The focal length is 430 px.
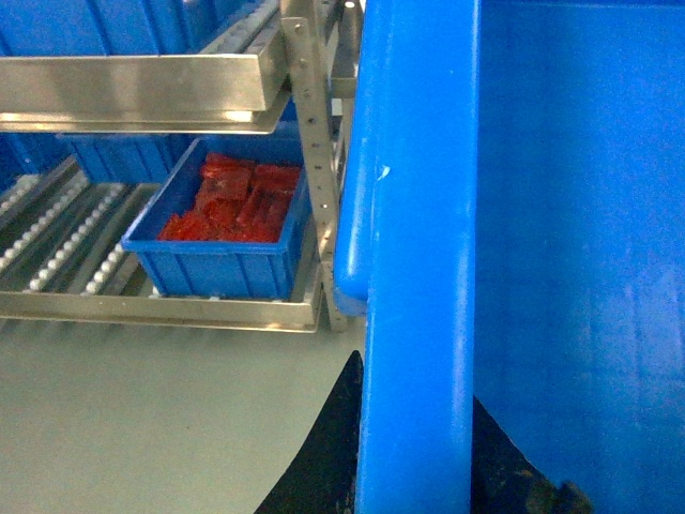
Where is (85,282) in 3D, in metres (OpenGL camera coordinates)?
(-0.677, -0.034, -1.091)

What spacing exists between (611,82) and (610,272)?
11.1 centimetres

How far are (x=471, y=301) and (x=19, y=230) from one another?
1544 mm

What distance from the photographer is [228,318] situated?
0.99 metres

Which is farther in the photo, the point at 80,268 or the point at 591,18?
the point at 80,268

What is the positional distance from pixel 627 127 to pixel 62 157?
5.633 ft

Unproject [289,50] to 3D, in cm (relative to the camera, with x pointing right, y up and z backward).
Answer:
(-9.6, 32.7, -64.7)

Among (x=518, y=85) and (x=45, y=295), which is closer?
(x=518, y=85)

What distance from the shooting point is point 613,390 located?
0.21 metres

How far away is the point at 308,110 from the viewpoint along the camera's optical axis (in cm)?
73.8

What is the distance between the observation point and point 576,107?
0.24 metres

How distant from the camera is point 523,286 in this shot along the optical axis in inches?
8.75

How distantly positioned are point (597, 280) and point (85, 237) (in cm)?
132.7

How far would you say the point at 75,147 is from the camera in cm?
129.8

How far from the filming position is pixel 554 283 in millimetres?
222

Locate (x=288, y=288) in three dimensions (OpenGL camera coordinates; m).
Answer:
(-0.142, -0.044, -0.954)

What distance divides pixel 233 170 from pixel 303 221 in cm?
30.3

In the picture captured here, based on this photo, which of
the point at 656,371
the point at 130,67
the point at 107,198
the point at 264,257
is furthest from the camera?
the point at 107,198

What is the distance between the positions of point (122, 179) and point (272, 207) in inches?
22.77

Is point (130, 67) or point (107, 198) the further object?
point (107, 198)

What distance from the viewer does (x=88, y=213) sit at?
1.29 metres

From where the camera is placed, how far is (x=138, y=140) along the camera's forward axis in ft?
4.11

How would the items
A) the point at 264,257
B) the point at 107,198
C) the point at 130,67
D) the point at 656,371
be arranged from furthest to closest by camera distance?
the point at 107,198
the point at 264,257
the point at 130,67
the point at 656,371
